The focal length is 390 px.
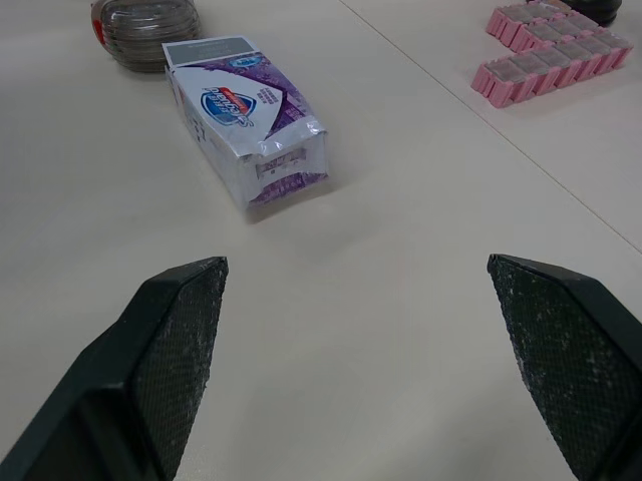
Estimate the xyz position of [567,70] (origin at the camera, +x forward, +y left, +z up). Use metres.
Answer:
(0.323, -0.203, 0.143)

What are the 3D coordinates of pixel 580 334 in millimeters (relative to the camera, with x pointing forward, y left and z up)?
(67, -45, -16)

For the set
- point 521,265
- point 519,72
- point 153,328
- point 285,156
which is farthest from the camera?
point 519,72

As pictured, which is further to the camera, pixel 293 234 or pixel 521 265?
pixel 293 234

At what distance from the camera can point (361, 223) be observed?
225 millimetres

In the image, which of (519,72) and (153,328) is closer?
(153,328)

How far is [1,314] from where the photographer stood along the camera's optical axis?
0.593ft

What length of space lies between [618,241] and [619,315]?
0.200 meters

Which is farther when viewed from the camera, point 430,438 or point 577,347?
point 430,438

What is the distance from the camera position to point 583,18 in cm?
36.9

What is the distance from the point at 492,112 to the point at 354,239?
0.598 feet

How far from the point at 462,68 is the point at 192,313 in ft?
1.131

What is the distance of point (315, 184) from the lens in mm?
247

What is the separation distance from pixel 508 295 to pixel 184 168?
8.30 inches

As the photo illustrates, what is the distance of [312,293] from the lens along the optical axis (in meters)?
0.191

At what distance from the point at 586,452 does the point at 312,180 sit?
0.581ft

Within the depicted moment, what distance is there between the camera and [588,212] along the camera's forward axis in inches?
9.47

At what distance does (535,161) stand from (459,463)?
0.748 feet

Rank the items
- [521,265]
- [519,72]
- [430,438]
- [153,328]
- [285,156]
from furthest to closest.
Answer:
1. [519,72]
2. [285,156]
3. [430,438]
4. [521,265]
5. [153,328]

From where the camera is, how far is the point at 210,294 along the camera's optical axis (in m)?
0.090

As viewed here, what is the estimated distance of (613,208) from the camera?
243mm

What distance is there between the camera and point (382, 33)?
14.35 inches

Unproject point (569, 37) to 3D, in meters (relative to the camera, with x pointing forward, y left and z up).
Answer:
(0.345, -0.219, 0.182)
